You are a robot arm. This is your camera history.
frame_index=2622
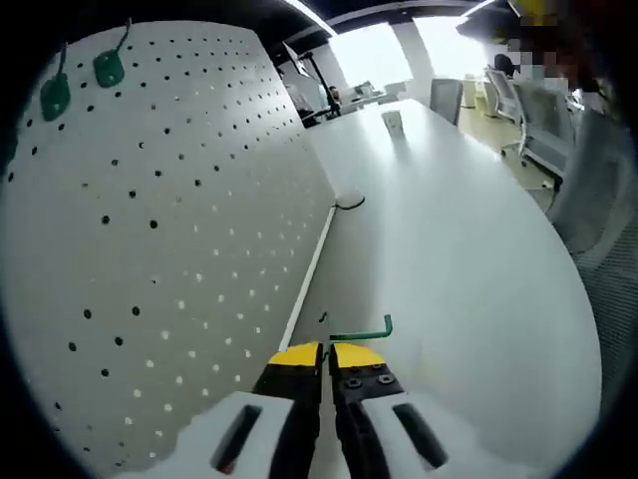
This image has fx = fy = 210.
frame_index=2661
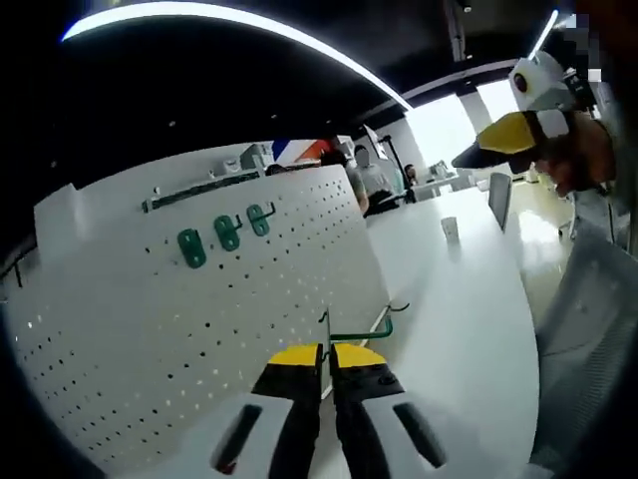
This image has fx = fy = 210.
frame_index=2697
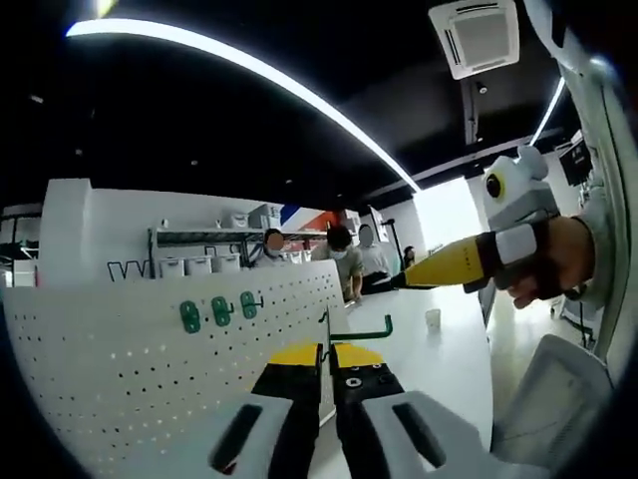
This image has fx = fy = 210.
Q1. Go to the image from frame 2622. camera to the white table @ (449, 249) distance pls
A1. It's 21.9 cm away.

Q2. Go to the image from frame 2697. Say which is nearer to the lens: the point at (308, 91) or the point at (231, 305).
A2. The point at (231, 305), by the look of it.

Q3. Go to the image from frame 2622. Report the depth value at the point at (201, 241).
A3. I'd say 14.2 cm.

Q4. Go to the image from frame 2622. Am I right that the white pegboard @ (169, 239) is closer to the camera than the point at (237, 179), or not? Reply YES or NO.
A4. YES

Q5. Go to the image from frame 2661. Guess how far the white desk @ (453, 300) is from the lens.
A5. 41.1 cm, roughly.

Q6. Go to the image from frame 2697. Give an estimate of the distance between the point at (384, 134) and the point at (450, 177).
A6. Just about 315.4 cm.

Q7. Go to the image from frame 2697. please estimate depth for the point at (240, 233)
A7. Somewhere near 272.6 cm.

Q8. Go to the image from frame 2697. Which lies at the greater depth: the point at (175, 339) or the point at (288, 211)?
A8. the point at (288, 211)

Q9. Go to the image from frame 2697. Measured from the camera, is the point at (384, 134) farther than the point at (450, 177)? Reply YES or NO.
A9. NO

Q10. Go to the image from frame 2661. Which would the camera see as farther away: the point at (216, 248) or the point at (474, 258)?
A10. That's the point at (474, 258).

